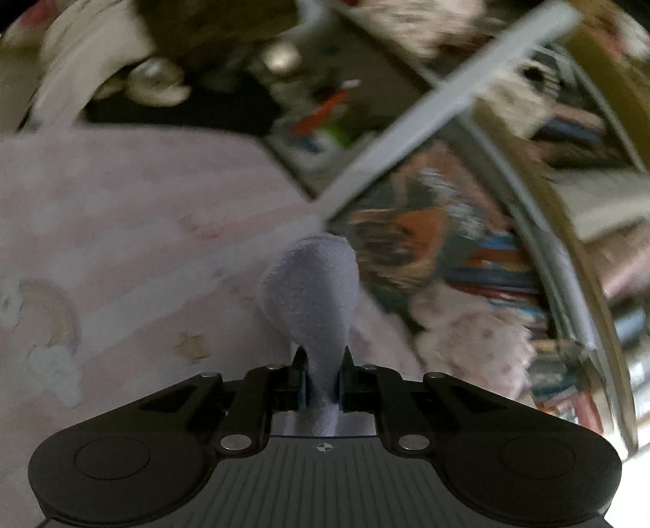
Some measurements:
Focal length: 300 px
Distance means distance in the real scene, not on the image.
how far is it pixel <354, 379> to pixel <389, 60>
No need to be exact.
Answer: 782mm
I need the depth offset of pixel <389, 60> relative to pixel <455, 198>, please. No need to be exact.
Answer: 200mm
With pixel <354, 379> as zero, what's the depth of pixel <394, 60>? No need to be exact.
Answer: 496mm
Determine the distance from pixel <455, 198> to pixel <124, 168>. No need to be exact.
Answer: 422mm
Measure pixel <358, 119> to pixel <394, 60>, straight line. No need to be exact.
Answer: 202mm
Tell me how far into the scene pixel <358, 119> sits, measured from the camera. No need to be exact.
Answer: 628mm
